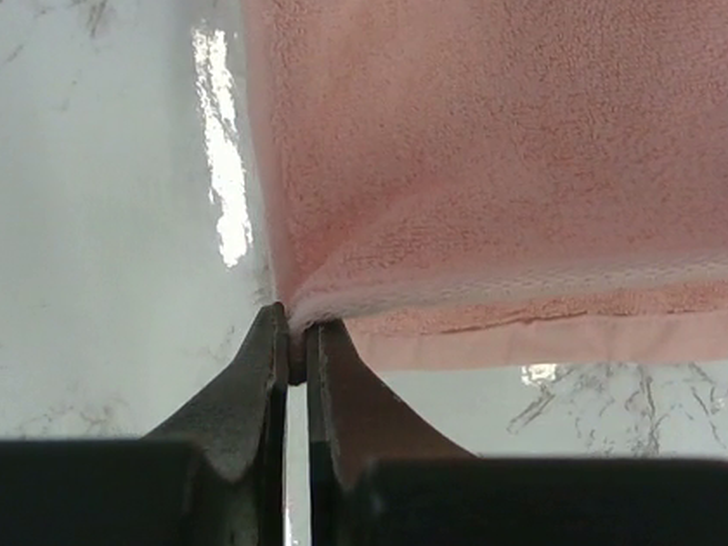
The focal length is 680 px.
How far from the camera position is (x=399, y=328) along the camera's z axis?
20.8 cm

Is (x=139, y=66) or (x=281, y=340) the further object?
(x=139, y=66)

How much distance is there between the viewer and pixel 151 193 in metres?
0.194

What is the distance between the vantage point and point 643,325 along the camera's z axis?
0.208 metres

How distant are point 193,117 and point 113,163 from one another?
28mm

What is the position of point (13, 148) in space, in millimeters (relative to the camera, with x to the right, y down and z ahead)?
(-102, -36, 188)

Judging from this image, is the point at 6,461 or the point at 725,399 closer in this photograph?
the point at 6,461

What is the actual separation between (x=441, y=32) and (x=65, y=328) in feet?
0.472

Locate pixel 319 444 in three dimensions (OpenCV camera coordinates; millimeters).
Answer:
(-5, 20, 79)

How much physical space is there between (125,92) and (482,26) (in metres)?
0.098

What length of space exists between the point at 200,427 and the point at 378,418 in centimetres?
2.3

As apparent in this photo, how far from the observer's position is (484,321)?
20.8 cm

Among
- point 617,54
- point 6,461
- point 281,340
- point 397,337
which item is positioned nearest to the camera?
point 6,461

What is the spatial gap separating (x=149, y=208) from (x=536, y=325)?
0.120 metres

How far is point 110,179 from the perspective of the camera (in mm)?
192

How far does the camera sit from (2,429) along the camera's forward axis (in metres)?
0.222

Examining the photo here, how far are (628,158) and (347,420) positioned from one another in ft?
0.430

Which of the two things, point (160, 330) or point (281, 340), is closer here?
point (281, 340)

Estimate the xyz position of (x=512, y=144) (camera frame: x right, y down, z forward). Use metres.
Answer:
(0.040, -0.035, 0.186)

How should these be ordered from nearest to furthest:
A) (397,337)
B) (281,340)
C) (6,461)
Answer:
(6,461) → (281,340) → (397,337)

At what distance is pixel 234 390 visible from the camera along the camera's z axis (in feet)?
0.318

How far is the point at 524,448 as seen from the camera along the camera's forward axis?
0.227 m

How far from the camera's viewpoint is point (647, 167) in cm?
18.5
